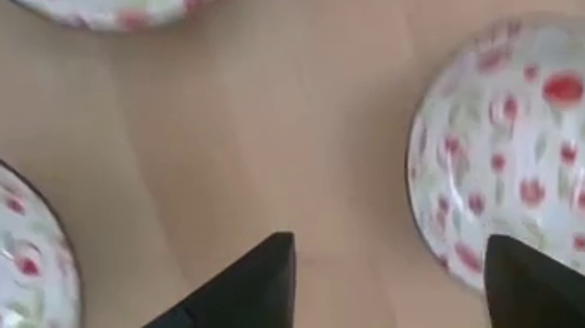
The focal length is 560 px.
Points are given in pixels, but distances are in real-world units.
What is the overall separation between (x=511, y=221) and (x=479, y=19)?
0.103 metres

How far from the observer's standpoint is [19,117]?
0.262 m

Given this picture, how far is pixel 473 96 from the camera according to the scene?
25.8cm

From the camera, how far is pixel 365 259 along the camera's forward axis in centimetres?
27.8

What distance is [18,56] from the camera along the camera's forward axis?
0.261 metres

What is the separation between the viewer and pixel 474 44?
0.774 feet

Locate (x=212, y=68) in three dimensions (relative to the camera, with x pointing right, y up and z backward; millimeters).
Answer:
(-36, 45, -268)

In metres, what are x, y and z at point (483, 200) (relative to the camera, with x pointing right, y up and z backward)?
(0.094, -0.018, -0.267)

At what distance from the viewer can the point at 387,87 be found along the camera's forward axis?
27.6 cm

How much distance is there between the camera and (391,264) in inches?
10.99

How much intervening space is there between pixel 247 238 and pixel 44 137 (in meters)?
0.102

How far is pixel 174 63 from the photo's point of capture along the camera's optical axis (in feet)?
0.876

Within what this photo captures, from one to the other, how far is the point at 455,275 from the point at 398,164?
0.061 metres

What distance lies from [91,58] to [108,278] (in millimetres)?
102

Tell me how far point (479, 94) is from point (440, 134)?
2.8 centimetres

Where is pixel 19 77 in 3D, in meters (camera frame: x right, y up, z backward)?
(-0.120, 0.038, -0.261)

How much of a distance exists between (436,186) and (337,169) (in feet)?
0.160

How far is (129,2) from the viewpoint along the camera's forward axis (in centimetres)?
23.5
